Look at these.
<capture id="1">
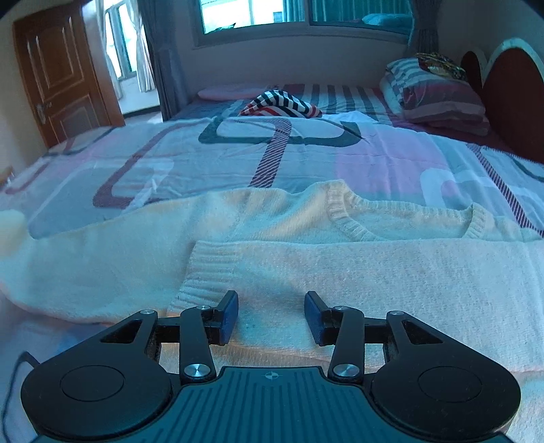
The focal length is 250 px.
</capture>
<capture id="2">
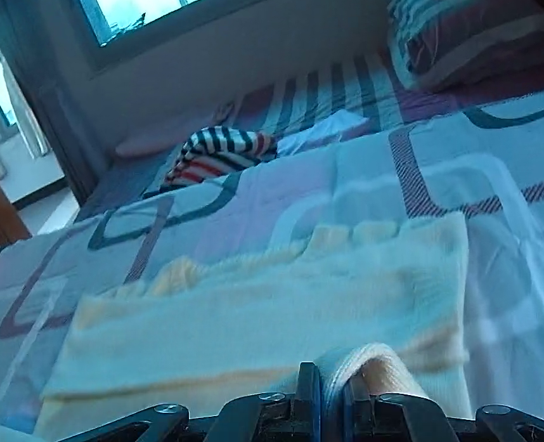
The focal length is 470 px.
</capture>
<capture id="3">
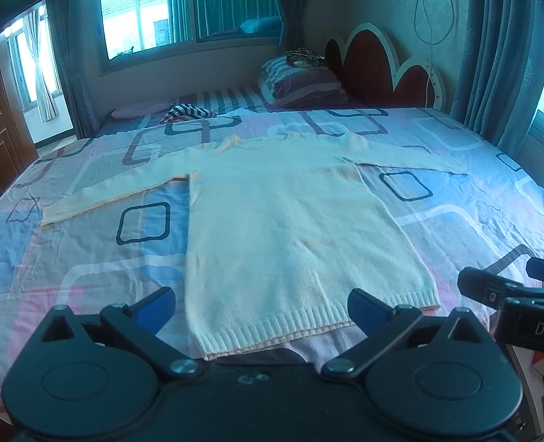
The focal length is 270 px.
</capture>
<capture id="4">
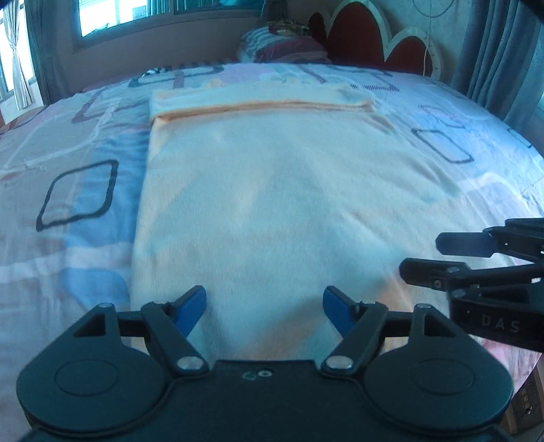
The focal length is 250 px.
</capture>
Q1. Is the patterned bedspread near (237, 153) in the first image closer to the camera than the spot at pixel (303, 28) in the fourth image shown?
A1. Yes.

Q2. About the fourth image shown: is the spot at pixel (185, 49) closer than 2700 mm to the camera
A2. Yes.

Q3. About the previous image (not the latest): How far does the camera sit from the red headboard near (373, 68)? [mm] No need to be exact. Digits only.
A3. 1479

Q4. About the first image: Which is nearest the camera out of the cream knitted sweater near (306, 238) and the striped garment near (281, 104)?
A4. cream knitted sweater

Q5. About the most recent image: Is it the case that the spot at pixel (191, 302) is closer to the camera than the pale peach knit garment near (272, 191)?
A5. Yes.

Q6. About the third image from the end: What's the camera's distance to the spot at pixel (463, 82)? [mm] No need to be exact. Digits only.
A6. 1305

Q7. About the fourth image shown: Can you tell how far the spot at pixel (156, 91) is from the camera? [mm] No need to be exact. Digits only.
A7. 402

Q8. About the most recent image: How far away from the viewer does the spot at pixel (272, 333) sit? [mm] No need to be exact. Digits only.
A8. 147

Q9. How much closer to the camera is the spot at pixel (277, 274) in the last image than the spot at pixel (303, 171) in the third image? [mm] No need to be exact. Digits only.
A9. 406

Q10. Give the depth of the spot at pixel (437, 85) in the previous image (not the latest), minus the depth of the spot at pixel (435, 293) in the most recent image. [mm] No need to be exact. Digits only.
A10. 842

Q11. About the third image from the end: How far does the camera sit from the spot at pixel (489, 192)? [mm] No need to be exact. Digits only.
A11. 419

